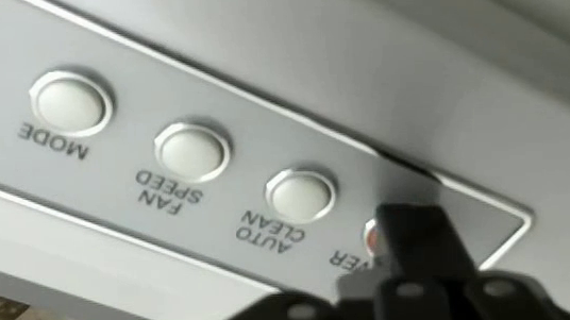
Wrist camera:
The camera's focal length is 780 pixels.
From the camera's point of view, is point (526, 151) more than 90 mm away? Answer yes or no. Yes
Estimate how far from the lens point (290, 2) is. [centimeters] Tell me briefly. Along the camera's viewing axis, point (290, 2) is 13.8 cm out.
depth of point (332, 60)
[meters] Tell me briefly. The estimated depth of point (332, 60) from the camera is 0.146 m.
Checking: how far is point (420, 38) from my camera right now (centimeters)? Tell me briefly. The camera sees point (420, 38) at a depth of 14.4 cm.
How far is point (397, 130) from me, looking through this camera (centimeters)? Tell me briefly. Point (397, 130) is at a depth of 15.7 cm.
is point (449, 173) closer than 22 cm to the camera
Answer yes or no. Yes
